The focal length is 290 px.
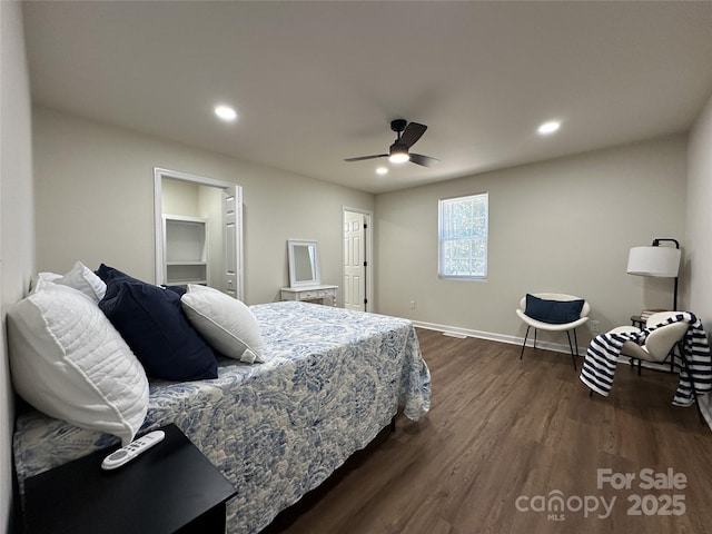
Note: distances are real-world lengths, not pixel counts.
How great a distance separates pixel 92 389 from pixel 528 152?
14.1 feet

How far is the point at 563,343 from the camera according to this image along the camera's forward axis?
377 centimetres

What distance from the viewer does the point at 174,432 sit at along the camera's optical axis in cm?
95

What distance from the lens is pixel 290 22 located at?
1620 millimetres

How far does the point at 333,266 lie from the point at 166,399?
404 centimetres

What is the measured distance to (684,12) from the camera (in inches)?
60.4

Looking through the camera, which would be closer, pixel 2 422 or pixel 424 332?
pixel 2 422

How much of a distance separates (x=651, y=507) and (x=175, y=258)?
218 inches

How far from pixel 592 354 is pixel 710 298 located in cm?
91

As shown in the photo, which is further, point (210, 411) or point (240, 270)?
point (240, 270)

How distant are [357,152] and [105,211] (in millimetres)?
2677

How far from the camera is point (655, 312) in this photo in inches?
117

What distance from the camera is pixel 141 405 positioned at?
2.96ft

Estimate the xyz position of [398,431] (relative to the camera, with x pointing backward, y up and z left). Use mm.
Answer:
(-2100, -1182, -308)

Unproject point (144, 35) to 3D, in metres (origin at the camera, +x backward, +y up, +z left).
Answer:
(-1.71, 1.36, 1.24)

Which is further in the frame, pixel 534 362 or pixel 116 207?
pixel 534 362

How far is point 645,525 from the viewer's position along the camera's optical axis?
54.1 inches

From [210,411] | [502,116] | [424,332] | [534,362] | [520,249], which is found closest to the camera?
[210,411]

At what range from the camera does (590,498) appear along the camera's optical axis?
1519 mm

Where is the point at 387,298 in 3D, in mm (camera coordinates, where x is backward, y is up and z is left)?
(-5668, -616, -616)

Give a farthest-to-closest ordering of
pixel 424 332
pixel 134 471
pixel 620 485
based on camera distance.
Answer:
pixel 424 332
pixel 620 485
pixel 134 471

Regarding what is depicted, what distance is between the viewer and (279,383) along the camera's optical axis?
4.33 ft

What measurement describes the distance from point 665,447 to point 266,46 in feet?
11.8
